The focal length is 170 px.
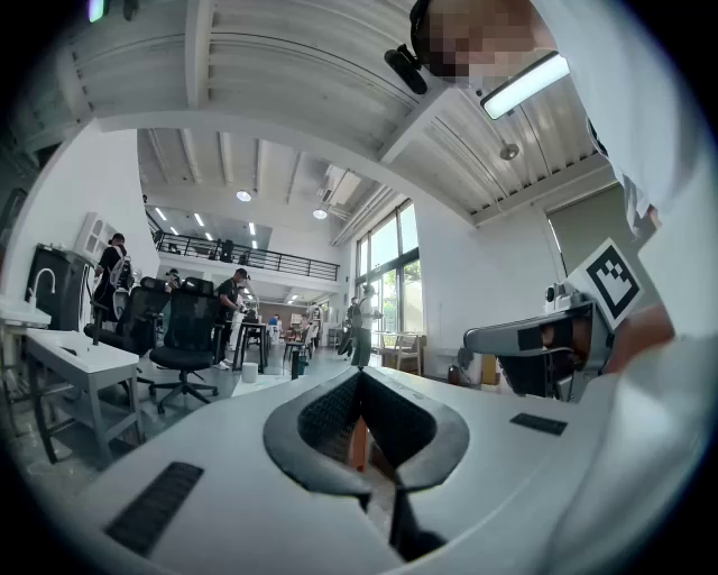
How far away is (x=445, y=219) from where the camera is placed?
324.1 cm

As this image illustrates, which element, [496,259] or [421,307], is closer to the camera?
[496,259]

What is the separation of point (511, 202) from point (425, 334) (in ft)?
9.411

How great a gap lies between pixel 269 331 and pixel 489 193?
5.409 metres

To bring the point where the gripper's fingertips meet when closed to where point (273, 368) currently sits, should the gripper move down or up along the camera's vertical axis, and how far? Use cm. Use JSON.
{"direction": "down", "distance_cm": 141.3}

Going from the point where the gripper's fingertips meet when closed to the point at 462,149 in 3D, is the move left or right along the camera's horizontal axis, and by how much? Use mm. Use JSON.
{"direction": "right", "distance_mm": 1182}

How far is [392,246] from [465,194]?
3.240 metres

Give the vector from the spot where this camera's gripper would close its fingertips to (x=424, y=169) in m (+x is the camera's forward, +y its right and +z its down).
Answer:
(1.747, 0.818, -1.571)

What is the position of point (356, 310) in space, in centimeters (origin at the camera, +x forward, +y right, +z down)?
(296.8, -7.5, 42.1)

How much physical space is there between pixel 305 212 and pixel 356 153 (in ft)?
22.745

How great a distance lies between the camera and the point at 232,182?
5666 mm

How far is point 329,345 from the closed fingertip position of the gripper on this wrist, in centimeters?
690.7

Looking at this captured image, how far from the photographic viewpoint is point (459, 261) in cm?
292.3

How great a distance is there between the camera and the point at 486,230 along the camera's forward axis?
8.098 ft

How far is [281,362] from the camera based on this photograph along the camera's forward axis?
323.4 cm

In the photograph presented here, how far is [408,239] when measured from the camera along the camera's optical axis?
4731 mm

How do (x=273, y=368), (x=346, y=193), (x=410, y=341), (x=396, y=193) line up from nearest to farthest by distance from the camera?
(x=273, y=368), (x=410, y=341), (x=396, y=193), (x=346, y=193)

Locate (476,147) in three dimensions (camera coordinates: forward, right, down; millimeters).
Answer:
(1421, 1355, -1631)

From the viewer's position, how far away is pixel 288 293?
7.044m

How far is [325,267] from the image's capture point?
7.677 metres

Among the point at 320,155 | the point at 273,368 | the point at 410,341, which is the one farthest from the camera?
the point at 410,341

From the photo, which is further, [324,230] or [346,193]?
[324,230]

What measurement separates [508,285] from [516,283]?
0.126 meters

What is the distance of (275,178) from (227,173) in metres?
2.065

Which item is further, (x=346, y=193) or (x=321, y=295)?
(x=321, y=295)

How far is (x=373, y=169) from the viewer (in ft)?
5.335

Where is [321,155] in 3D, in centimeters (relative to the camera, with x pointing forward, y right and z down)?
(146.2, -39.9, -134.3)
